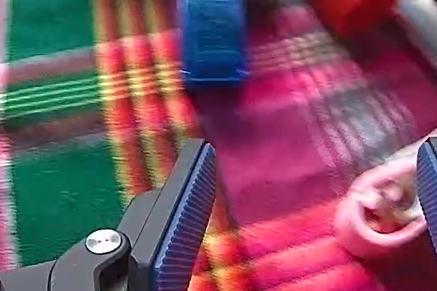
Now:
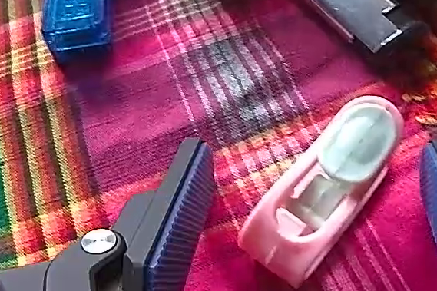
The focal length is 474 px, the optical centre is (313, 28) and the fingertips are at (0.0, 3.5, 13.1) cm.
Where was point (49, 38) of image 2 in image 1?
[186, 66]
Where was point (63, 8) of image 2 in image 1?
[200, 38]
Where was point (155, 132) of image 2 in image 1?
[292, 174]
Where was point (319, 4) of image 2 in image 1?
out of view
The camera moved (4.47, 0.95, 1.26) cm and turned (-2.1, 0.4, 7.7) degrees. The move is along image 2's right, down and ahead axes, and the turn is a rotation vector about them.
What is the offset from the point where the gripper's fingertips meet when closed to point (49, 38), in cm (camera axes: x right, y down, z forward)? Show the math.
Match in image 1: (186, 66)
Lens distortion: too large to triangulate
Depth by eye ~ 13.4 cm
Right of the camera ~ -8.4 cm
Down from the camera ~ 0.3 cm
From the fingertips = (right, down, depth) - fingertips = (-8.4, 0.3, 13.4) - (0.0, 3.5, 13.1) = (-8.4, -3.2, 0.3) cm
Is that point where the fingertips would close? no
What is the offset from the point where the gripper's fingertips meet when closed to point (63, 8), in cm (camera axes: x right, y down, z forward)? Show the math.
Match in image 1: (200, 38)
Lens distortion: too large to triangulate
Depth by eye ~ 13.9 cm
Right of the camera ~ -8.1 cm
Down from the camera ~ -0.6 cm
From the fingertips = (right, down, depth) - fingertips = (-8.1, -0.6, 13.9) - (0.0, 3.5, 13.1) = (-8.1, -4.1, 0.8) cm
Is that point where the fingertips would close? no
